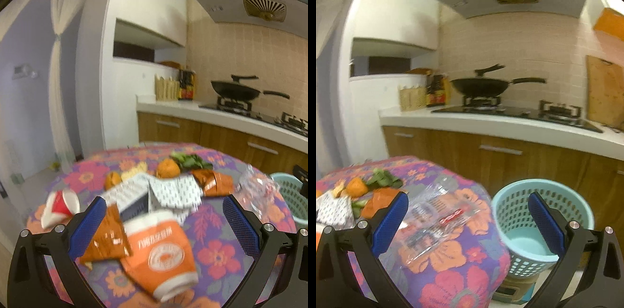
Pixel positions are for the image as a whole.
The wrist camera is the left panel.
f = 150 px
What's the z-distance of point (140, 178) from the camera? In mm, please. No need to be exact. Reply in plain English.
From the viewpoint of this photo, point (140, 178) is 278 millimetres away.
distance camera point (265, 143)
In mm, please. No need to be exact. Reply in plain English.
Seen from the camera, point (265, 143) lies at a depth of 463 millimetres.
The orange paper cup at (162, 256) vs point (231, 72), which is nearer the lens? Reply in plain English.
Comparing the orange paper cup at (162, 256) with point (231, 72), the nearer to the camera is the orange paper cup at (162, 256).
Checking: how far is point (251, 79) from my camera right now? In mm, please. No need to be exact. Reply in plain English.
The camera sees point (251, 79) at a depth of 602 millimetres.
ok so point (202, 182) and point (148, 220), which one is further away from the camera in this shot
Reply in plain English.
Seen from the camera, of point (202, 182) and point (148, 220) the further one is point (202, 182).
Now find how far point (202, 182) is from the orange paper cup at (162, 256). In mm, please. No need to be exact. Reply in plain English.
The straight-line distance between the orange paper cup at (162, 256) and point (202, 182) is 191 millimetres.
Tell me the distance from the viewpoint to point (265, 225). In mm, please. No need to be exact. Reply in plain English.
The camera sees point (265, 225) at a depth of 57 millimetres.
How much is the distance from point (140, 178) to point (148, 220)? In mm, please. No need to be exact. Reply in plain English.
As the crow flies, point (140, 178) to point (148, 220) is 103 millimetres.
